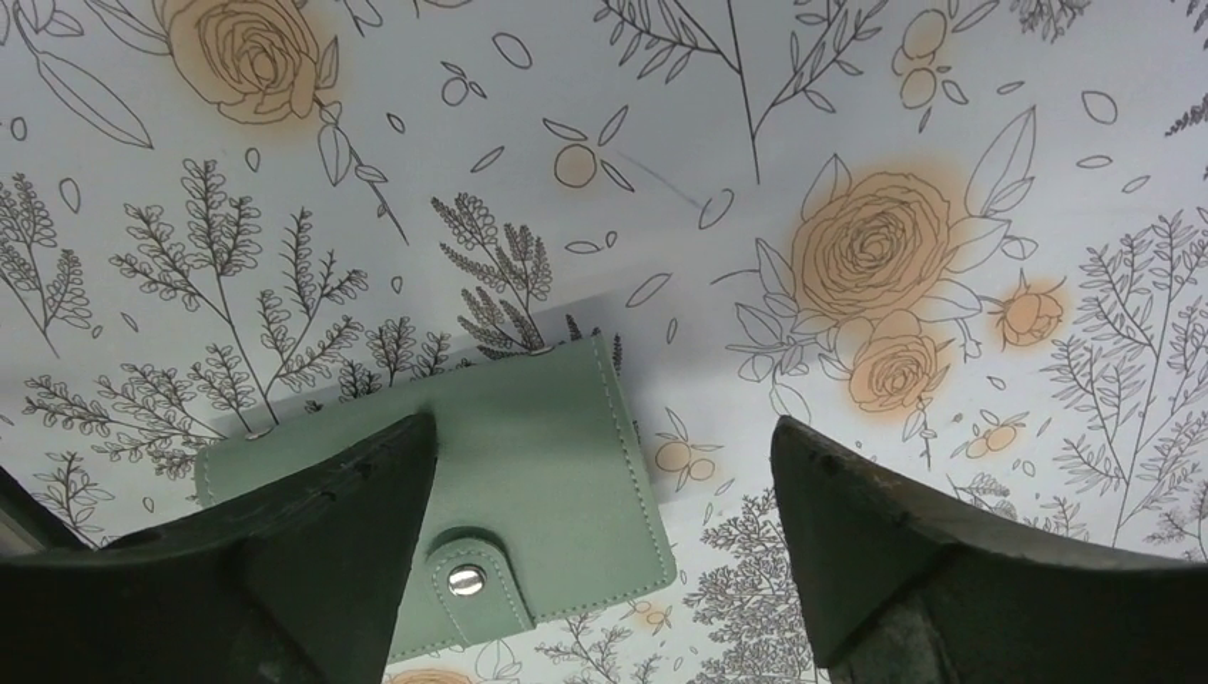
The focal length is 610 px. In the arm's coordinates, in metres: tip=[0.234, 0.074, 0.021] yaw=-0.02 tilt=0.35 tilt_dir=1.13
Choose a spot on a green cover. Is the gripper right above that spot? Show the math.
Green cover: at (543, 512)
Where the gripper would land: (597, 425)
Offset right in the image ≈ -0.015 m
Offset up in the image ≈ -0.024 m
Image right, in the arm's axes = (cos(yaw), sin(yaw)) = (cos(-0.02), sin(-0.02)) = (1.000, -0.020)
Image up, in the arm's axes = (-sin(yaw), cos(yaw)) = (0.020, 1.000)
Move = offset right * image right + offset up * image up = -0.015 * (1.000, -0.020) + (-0.024) * (0.020, 1.000) = (-0.015, -0.024) m
Target = tip + move = (0.234, 0.074) + (-0.015, -0.024) = (0.219, 0.050) m
Length of the move = sqrt((-0.015)^2 + (-0.024)^2) = 0.028 m
Lined up (within 0.02 m)? 0.028 >= 0.02, so no
